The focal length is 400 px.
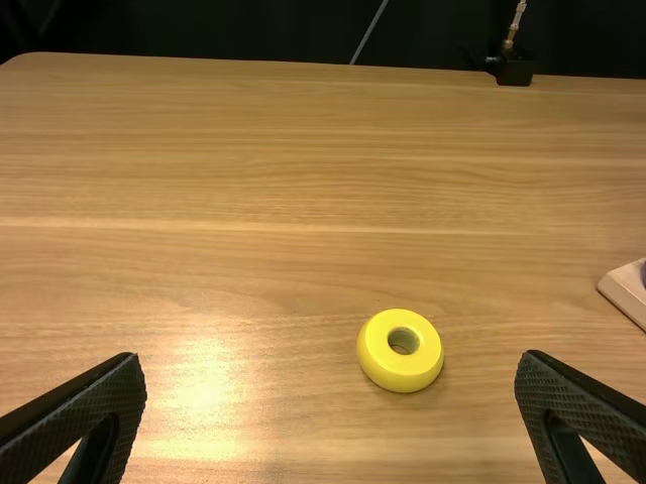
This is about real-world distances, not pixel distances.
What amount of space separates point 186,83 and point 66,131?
0.158 m

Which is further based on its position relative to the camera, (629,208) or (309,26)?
(309,26)

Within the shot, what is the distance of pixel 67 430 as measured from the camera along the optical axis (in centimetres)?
6.1

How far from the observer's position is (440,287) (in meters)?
0.274

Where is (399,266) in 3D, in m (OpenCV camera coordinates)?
(0.053, 0.019, 0.287)

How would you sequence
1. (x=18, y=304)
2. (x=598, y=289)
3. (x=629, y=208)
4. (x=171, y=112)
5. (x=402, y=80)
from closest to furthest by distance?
(x=18, y=304) < (x=598, y=289) < (x=629, y=208) < (x=171, y=112) < (x=402, y=80)

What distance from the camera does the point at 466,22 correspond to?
575 millimetres

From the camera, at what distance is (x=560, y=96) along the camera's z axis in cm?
52.7

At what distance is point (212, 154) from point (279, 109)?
117mm

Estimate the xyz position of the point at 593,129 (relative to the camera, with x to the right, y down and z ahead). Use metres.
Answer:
(0.315, -0.131, 0.462)

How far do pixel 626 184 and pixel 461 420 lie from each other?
319mm

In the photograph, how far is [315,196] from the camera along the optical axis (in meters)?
0.342

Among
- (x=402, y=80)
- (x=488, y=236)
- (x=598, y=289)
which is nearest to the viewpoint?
(x=598, y=289)

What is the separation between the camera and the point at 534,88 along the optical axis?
1.781 feet

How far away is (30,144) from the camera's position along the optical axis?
0.379 m

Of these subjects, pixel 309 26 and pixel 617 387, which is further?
pixel 309 26

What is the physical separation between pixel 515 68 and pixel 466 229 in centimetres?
33.9

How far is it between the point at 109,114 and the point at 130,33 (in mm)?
225

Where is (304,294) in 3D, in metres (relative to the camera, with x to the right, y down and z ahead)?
(-0.015, 0.037, 0.264)

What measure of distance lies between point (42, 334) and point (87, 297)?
3.1 centimetres

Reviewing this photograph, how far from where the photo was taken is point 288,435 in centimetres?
19.8

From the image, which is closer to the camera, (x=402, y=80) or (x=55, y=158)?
(x=55, y=158)

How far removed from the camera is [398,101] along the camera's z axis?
488 mm
